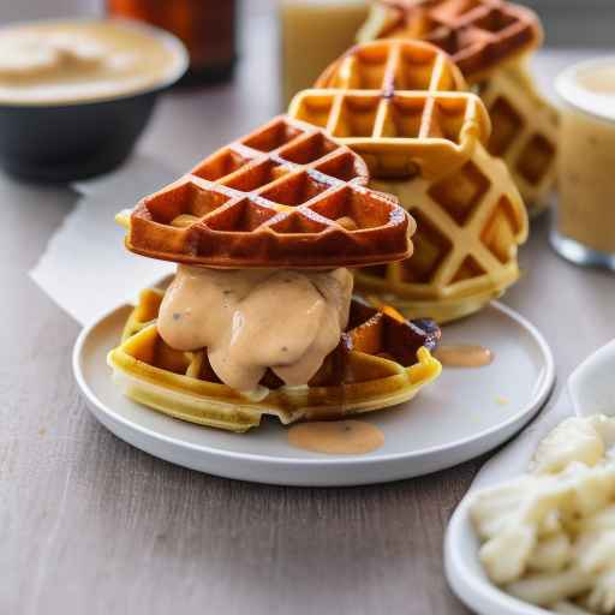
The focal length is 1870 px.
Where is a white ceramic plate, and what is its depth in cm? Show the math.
Position in the image: (405, 429)
Endpoints: (106, 425), (545, 400)
Size in the image = √((545 − 106)² + (425 − 400)²) = 440 px
True size ≈ 17.7 cm
Distance from the camera = focal length × true size ÷ size in the image = 1870 × 17.7 ÷ 440 = 75.2 cm
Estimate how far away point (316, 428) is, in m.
0.743
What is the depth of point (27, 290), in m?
0.912
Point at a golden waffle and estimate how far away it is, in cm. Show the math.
Position in the image: (332, 393)
Endpoints: (115, 376), (440, 366)
Size in the image = √((440 − 115)² + (376 − 366)²) = 325 px
True size ≈ 13.0 cm
Distance from the camera = focal length × true size ÷ size in the image = 1870 × 13.0 ÷ 325 = 74.8 cm
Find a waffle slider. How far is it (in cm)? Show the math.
Position in the image: (269, 287)
Endpoints: (226, 427), (322, 131)
Size in the image = √((322 − 226)² + (427 − 131)²) = 311 px
True size ≈ 12.2 cm
Distance from the camera = focal length × true size ÷ size in the image = 1870 × 12.2 ÷ 311 = 73.4 cm
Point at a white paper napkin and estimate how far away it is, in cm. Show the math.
Position in the image: (100, 244)
Endpoints: (69, 312), (144, 156)
Size in the image = √((144 − 69)² + (312 − 156)²) = 173 px
True size ≈ 8.9 cm
Distance from the camera = focal length × true size ÷ size in the image = 1870 × 8.9 ÷ 173 = 96.2 cm
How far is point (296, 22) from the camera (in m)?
1.076
